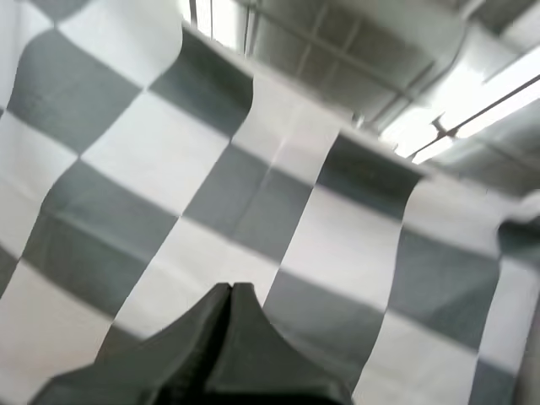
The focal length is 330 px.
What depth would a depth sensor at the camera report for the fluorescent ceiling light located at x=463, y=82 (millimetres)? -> 1898 mm
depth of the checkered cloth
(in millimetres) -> 472 mm
